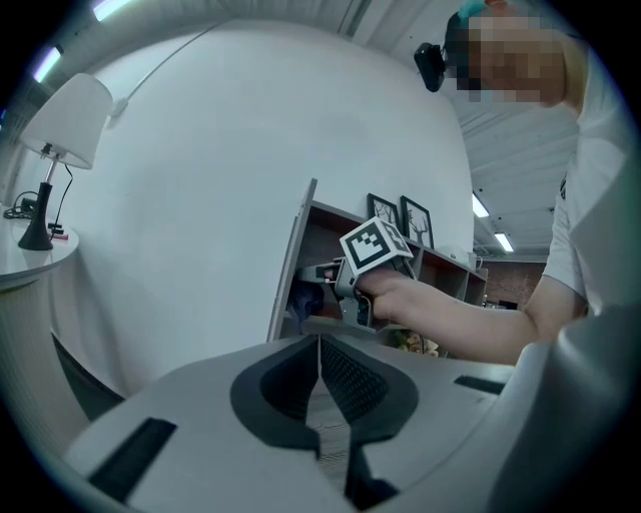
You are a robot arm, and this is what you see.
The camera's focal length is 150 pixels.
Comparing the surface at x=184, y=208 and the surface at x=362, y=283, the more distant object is the surface at x=184, y=208.
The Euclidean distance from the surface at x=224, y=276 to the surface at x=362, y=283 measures 33.6 centimeters.
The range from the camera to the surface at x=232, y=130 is 35.4 centimeters.
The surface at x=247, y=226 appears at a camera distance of 36.9 centimeters.
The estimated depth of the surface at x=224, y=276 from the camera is 34.9 centimeters.
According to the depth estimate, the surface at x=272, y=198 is 38.7 centimeters from the camera.
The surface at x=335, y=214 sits 29.8 centimeters from the camera.
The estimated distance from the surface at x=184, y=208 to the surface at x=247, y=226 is 19.9 centimeters.
